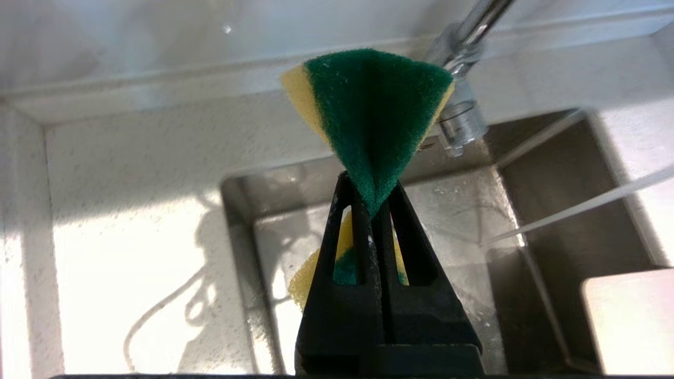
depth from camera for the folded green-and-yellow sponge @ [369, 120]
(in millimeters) 88
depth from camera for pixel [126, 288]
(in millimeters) 321
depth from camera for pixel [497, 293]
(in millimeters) 592
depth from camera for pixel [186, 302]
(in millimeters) 327
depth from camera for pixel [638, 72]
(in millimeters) 514
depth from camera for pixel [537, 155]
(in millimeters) 558
